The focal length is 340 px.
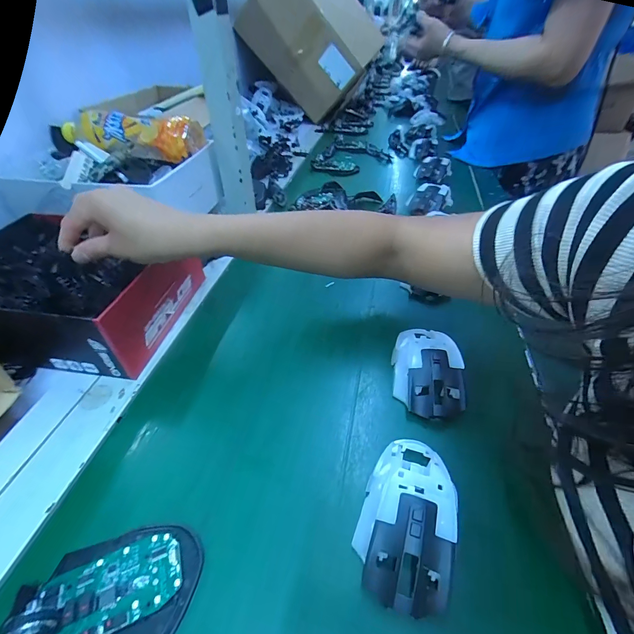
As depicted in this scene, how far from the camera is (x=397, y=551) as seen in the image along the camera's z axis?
22.1 centimetres

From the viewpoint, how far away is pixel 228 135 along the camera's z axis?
50.6 centimetres

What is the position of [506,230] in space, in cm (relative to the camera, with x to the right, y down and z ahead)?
(14.2, -6.5, 25.1)

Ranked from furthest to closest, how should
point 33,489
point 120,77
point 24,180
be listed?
point 120,77
point 24,180
point 33,489

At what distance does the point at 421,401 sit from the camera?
1.033ft

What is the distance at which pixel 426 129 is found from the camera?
905mm

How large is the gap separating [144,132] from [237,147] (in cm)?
13.1

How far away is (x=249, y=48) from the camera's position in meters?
1.010

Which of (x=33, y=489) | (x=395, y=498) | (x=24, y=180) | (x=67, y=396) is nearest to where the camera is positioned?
(x=395, y=498)

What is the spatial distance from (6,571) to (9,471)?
3.30 inches

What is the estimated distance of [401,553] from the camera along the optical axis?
22.0 centimetres

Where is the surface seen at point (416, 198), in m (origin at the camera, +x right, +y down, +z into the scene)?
(0.181, -0.216, 0.612)

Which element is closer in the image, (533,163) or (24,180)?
(24,180)

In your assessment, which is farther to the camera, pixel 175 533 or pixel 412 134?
pixel 412 134

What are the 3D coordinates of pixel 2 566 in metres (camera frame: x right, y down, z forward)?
(-0.227, 0.181, 0.242)

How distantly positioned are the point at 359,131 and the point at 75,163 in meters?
0.779

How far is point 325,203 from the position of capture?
0.642 metres

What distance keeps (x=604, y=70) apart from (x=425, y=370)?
2.233 feet

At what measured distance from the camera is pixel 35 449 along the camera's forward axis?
0.308 metres

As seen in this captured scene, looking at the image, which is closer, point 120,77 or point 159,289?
point 159,289

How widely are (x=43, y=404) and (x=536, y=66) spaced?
83.9 centimetres

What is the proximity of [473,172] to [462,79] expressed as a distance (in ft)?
1.880

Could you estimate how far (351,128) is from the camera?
1.025m
